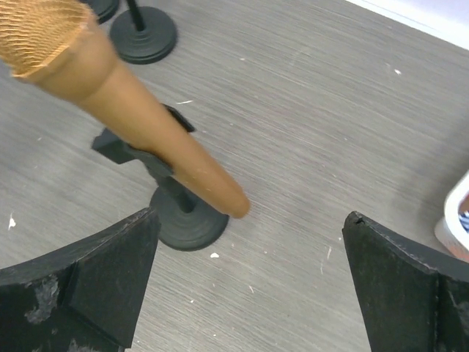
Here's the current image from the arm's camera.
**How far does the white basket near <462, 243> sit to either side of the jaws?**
22 centimeters to the right

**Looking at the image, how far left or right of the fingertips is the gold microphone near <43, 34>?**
9 centimeters to the left

